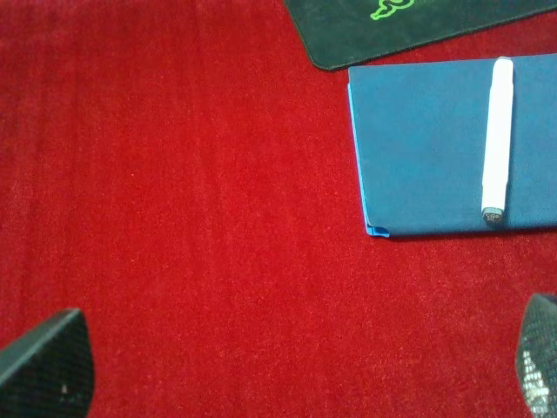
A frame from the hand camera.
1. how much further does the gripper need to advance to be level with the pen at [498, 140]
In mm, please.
About 285 mm.
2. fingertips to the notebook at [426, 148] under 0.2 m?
No.
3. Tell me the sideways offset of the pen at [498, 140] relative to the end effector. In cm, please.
Right 15.9 cm.
